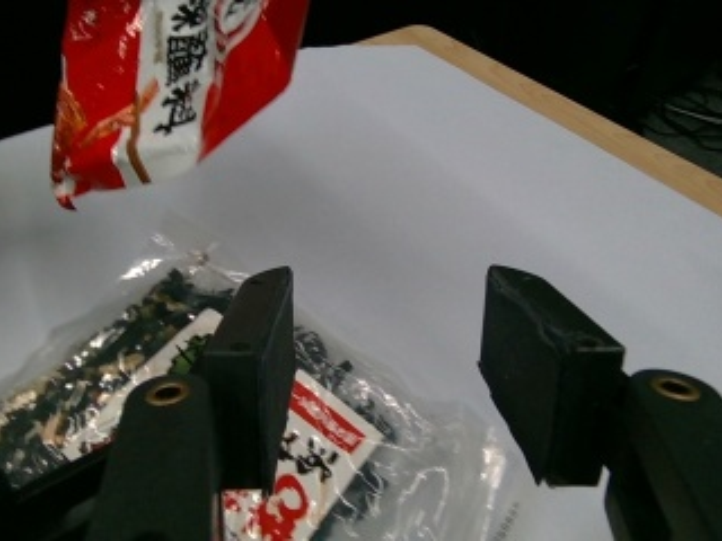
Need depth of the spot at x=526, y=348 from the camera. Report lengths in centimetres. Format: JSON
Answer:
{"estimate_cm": 8.2}
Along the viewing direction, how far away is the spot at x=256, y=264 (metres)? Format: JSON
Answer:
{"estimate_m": 0.339}
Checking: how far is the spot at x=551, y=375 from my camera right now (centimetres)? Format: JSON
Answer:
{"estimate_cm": 7.4}
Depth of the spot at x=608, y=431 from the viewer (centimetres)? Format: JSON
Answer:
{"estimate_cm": 7.3}
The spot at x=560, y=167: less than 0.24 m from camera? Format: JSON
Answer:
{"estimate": false}
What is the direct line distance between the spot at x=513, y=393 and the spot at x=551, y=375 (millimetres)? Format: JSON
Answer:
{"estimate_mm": 14}
